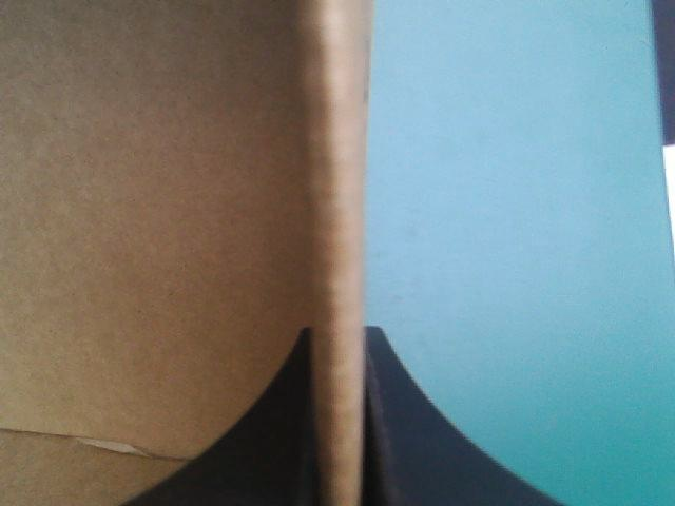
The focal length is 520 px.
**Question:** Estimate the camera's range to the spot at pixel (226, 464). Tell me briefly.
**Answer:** It's 2.7 in away.

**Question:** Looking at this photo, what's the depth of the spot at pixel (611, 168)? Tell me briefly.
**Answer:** 12.4 in, roughly.

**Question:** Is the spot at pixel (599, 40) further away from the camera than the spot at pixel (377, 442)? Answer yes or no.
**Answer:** Yes

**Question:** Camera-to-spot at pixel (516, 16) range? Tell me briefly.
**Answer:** I'd say 12.7 in.

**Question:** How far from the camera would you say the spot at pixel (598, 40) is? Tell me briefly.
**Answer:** Approximately 12.6 in.

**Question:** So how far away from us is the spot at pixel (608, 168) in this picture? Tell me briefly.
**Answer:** Maybe 12.4 in.

